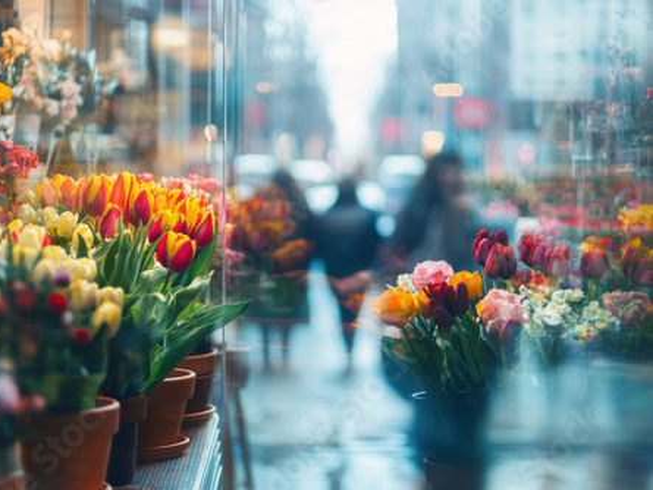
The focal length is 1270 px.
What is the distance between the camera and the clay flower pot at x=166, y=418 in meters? approx. 2.27 meters
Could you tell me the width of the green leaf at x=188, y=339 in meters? approx. 0.05 meters
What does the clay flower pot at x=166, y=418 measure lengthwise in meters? approx. 0.17 meters
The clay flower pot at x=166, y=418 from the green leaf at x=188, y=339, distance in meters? approx. 0.21 meters
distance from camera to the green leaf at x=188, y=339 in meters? approx. 2.13 meters
